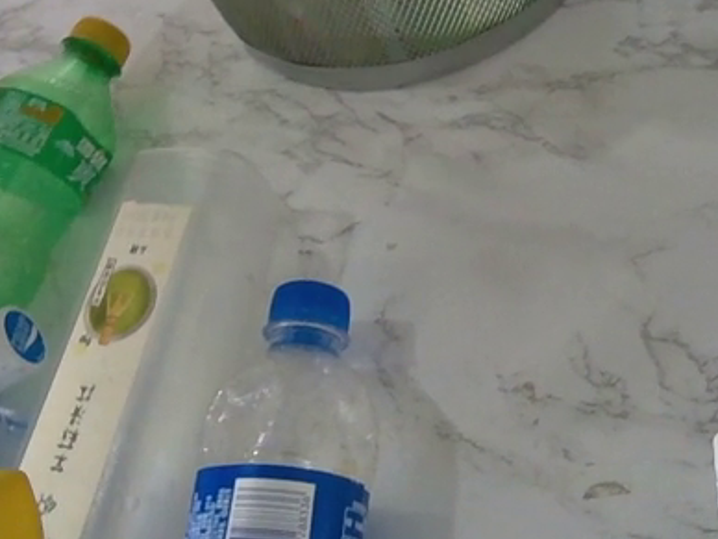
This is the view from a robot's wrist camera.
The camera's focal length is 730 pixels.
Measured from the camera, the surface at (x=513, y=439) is 0.259 meters away.
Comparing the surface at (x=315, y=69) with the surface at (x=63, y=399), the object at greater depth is the surface at (x=315, y=69).
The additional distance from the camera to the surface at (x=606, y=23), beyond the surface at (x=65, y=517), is 0.090 meters.
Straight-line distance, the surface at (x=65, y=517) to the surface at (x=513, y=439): 0.150 meters.
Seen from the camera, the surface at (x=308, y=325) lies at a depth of 0.262 meters.
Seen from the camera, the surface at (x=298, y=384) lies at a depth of 0.243 meters.
